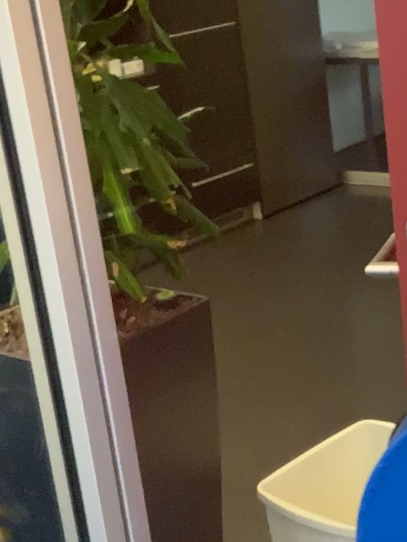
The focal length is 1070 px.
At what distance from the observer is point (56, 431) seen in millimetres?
1472

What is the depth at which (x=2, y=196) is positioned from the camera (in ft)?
4.49

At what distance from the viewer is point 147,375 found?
2227mm

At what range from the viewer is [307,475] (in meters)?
2.40

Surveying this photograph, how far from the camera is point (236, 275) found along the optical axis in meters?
2.04

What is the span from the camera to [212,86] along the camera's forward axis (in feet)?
6.37

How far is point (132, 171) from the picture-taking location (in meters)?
1.92

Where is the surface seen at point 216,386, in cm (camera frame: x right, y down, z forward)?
(3, 22, 209)

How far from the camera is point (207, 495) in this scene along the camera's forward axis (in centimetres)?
225

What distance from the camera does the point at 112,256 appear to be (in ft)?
6.80

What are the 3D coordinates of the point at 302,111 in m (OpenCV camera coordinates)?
(0.19, -0.30, 2.02)
